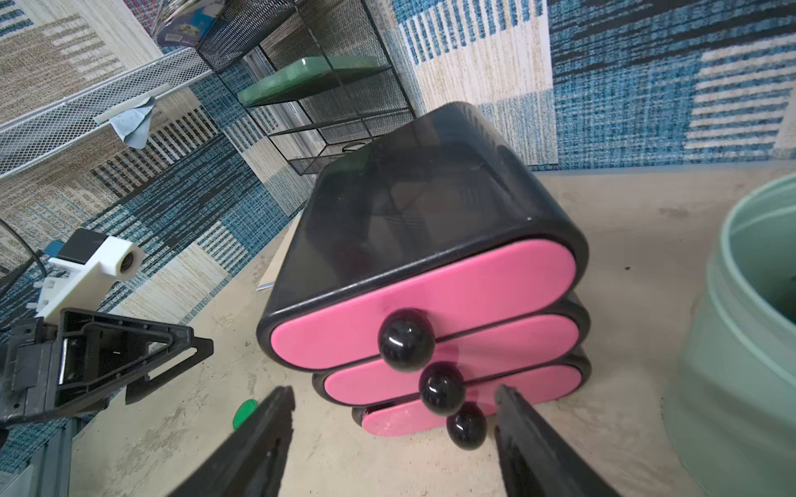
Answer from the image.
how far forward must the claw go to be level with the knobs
approximately 2.3 inches
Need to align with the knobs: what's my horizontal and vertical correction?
right by 2.0 inches and down by 4.1 inches
